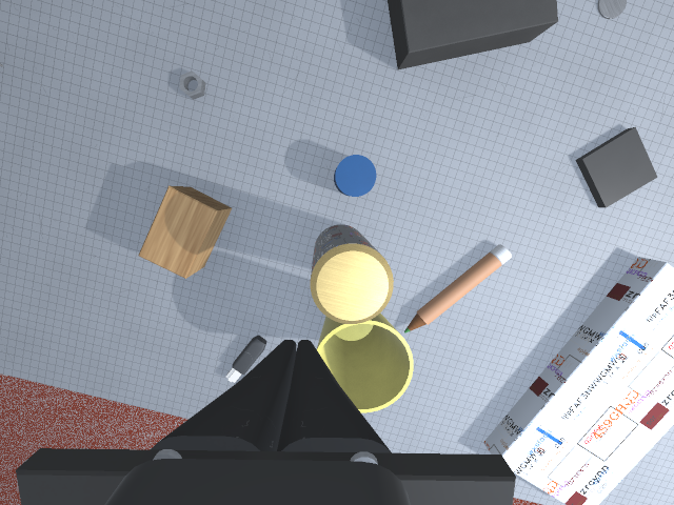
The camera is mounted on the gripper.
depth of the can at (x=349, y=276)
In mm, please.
Somewhere near 207 mm.
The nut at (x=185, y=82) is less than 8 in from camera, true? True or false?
False.
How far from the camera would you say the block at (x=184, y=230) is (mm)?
280 mm or so.
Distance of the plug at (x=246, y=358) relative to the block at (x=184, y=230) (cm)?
I get 14.6 cm.
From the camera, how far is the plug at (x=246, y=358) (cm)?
The depth is 34.1 cm.
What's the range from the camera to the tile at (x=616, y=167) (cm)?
I'd say 33.1 cm.
